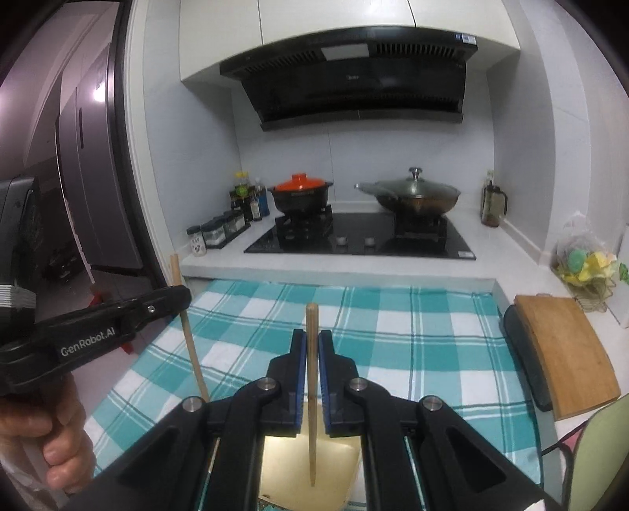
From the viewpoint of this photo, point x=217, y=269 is 745 mm away.
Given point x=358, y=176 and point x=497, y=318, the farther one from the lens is point x=358, y=176.
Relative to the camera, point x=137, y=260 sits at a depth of 794 mm.
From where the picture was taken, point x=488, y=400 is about 284 mm away.
